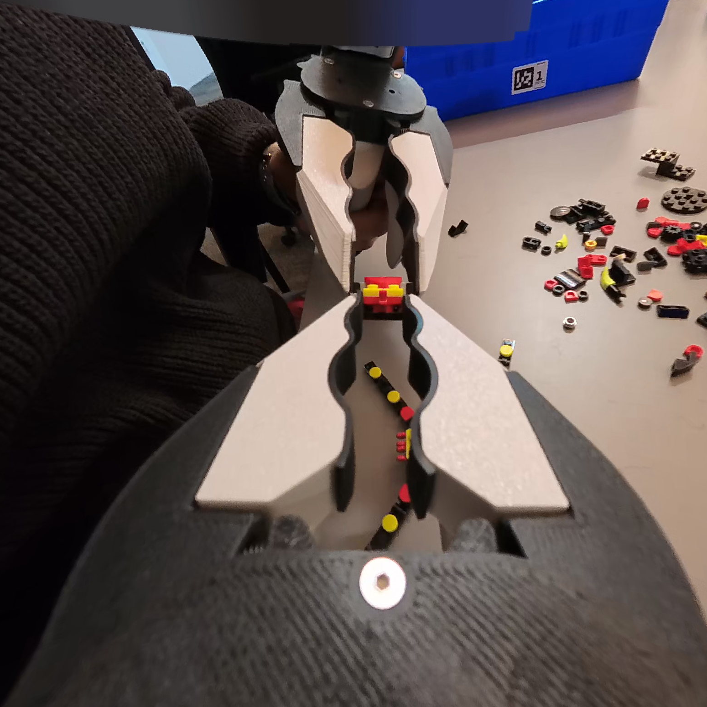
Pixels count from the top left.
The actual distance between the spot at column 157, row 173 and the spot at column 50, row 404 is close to 11.7 centimetres.
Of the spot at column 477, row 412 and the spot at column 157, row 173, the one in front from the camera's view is the spot at column 477, row 412.
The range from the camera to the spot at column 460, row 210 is 34.4 centimetres.
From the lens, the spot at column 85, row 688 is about 4.7 centimetres away.
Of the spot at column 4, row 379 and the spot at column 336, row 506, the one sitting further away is the spot at column 4, row 379.
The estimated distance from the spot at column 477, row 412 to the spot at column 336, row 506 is 3.6 centimetres.
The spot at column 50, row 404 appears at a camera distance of 17.9 centimetres.
